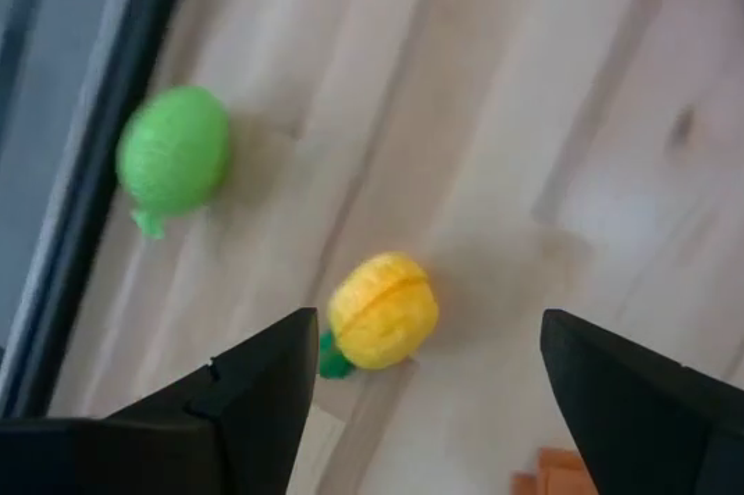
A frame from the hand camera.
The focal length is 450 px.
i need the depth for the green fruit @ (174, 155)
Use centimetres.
21.7 centimetres or so.

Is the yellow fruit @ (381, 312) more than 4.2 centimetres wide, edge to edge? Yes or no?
Yes.

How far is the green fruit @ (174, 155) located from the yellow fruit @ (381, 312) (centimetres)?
Approximately 12.5 centimetres.

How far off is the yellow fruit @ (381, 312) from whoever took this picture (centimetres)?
I'd say 20.5 centimetres.

